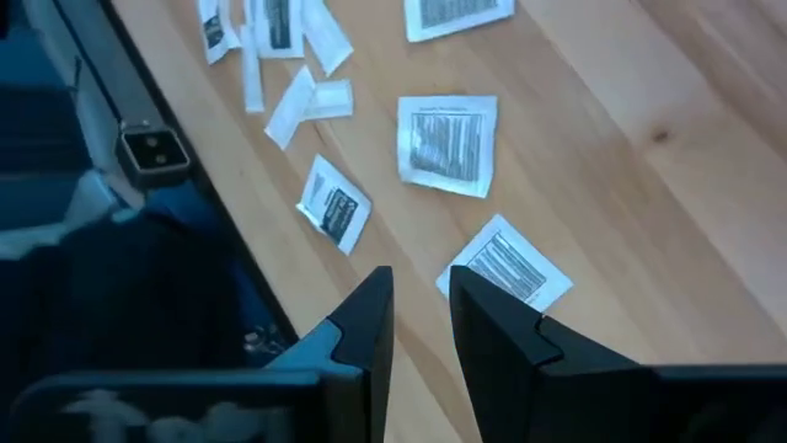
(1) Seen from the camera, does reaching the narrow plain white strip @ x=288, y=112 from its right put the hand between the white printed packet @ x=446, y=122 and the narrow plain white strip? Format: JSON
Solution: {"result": "yes"}
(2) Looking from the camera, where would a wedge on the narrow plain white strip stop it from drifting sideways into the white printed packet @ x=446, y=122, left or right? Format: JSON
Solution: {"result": "right"}
